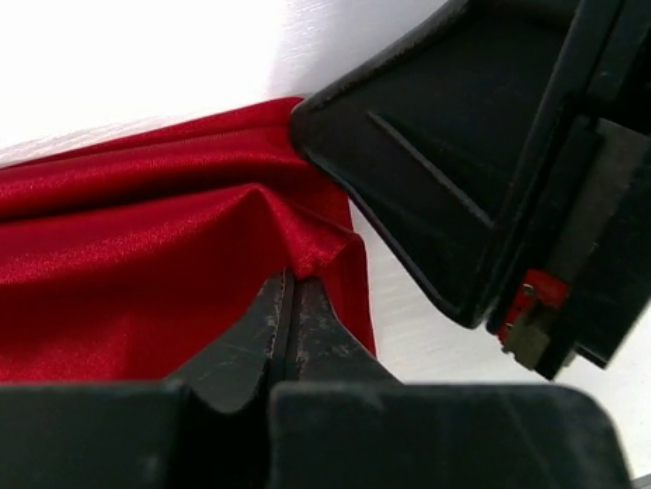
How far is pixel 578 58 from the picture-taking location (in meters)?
0.076

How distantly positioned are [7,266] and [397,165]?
0.114 meters

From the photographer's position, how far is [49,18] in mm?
146

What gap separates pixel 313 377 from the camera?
0.079 metres

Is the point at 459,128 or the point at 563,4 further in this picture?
the point at 459,128

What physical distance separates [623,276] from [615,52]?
3.2 cm

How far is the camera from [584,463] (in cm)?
3.1

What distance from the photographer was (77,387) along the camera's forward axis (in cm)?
3.4

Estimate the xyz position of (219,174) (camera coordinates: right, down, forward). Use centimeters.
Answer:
(-3.1, -2.1, 16.2)

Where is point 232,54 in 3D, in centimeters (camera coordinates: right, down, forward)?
(-2.7, -5.6, 15.8)

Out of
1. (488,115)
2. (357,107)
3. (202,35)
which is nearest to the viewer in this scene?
(488,115)

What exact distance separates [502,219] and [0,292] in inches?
5.62

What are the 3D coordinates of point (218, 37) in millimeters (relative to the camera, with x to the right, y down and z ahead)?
(-31, -60, 156)

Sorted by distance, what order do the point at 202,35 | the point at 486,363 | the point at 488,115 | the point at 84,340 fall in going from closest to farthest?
the point at 488,115, the point at 202,35, the point at 84,340, the point at 486,363

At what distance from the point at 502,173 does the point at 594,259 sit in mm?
29

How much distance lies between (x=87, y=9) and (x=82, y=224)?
0.060 metres

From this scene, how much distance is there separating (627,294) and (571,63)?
0.113 ft

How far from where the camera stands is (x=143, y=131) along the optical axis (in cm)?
16.4

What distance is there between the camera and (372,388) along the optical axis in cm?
3.4

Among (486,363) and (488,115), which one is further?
(486,363)

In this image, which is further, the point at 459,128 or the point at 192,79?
the point at 192,79

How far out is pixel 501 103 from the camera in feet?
0.331

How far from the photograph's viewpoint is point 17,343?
173mm
